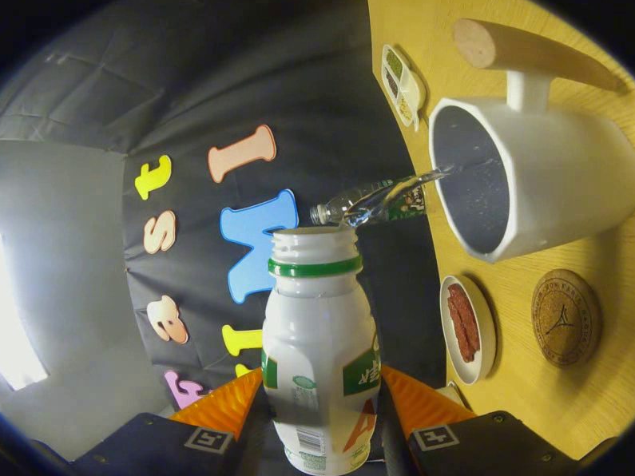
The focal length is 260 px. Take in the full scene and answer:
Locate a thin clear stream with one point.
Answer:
(428, 179)

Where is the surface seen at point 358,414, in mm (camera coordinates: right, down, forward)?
(18, 90, 91)

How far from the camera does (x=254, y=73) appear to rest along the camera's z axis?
0.760 meters

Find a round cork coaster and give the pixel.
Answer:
(565, 317)

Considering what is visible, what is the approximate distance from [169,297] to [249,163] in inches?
25.06

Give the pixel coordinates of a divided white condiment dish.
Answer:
[403, 85]

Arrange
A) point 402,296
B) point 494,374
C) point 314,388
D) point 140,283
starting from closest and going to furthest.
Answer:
point 314,388 → point 494,374 → point 402,296 → point 140,283

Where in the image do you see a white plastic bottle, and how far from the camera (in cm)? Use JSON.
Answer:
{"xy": [319, 339], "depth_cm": 8.9}

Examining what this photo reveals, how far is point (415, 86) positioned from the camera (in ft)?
1.193

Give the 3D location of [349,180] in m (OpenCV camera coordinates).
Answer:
(0.092, -0.193, 0.748)

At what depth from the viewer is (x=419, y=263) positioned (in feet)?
2.232

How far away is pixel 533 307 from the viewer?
0.182 metres

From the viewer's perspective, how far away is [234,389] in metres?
0.099

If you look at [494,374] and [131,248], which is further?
[131,248]

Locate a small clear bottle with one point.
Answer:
[403, 205]

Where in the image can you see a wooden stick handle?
(531, 49)

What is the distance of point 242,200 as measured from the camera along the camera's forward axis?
0.822 metres

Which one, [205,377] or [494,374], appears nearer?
[494,374]

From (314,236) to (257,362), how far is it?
2.760 ft

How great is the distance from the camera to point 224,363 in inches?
31.10

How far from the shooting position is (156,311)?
88.1 centimetres

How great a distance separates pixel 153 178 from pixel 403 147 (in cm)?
96.5

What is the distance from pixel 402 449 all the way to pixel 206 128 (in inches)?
43.02
